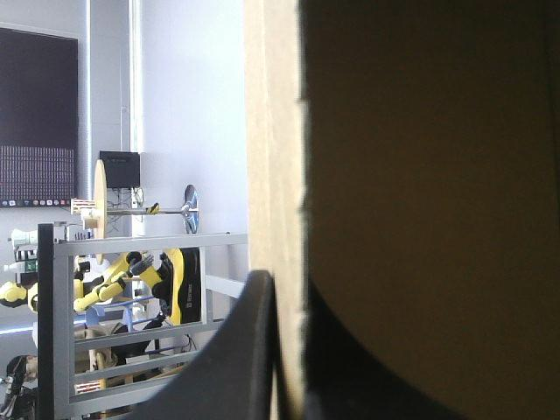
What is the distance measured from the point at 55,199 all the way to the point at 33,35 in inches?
59.21

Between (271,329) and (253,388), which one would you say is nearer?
(253,388)

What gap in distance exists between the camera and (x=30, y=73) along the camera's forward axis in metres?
3.96

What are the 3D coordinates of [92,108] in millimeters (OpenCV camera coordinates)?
(-1771, -766, 4193)

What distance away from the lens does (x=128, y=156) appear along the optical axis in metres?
4.28

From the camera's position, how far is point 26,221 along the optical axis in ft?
12.92

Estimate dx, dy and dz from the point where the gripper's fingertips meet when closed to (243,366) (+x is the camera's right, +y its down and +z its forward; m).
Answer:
(-0.007, -0.002, -0.048)

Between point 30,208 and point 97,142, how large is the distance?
2.769 ft

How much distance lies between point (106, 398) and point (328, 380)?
129.2cm

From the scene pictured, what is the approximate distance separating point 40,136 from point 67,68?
0.69 metres

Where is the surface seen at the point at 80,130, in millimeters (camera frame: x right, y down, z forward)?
(-1869, -550, 4150)

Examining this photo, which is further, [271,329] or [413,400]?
[271,329]

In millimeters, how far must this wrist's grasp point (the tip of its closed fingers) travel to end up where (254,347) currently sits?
42

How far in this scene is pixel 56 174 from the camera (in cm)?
404.2

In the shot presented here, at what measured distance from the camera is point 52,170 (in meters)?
4.03

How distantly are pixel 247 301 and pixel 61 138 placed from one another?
4.48 metres

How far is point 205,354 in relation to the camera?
0.254 ft

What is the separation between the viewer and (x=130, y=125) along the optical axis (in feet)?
14.29

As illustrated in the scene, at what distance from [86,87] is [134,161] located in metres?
0.82

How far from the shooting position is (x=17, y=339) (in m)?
3.30

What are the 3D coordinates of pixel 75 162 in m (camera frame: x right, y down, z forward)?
(-1.901, -0.248, 4.128)

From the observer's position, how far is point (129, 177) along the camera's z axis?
14.035 ft
